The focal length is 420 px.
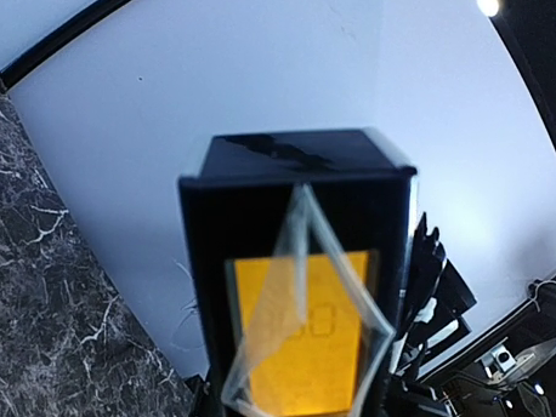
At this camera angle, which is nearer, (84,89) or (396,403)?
(396,403)

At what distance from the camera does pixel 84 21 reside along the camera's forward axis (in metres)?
0.702

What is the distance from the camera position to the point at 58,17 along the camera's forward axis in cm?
65.6

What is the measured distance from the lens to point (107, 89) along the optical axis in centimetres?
73.7

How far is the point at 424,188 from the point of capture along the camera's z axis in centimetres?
79.2

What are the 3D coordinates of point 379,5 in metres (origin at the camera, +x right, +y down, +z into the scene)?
(0.202, -0.411, 0.756)

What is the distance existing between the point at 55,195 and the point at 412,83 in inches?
27.60

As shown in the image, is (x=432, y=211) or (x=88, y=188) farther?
(x=432, y=211)

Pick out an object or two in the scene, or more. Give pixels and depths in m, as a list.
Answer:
- lit orange screen [298, 327]: 0.056 m

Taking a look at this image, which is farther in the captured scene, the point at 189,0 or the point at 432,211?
the point at 432,211

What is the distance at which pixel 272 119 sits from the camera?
76.3cm

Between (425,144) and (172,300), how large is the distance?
0.582 metres

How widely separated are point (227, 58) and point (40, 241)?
46.4 cm

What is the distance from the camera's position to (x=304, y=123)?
2.516ft

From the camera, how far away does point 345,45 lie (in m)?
0.759

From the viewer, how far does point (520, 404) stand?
4.826m

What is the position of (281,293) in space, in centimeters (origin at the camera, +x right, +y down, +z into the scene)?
(0.0, 1.1, 5.4)

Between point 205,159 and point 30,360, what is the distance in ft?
1.486
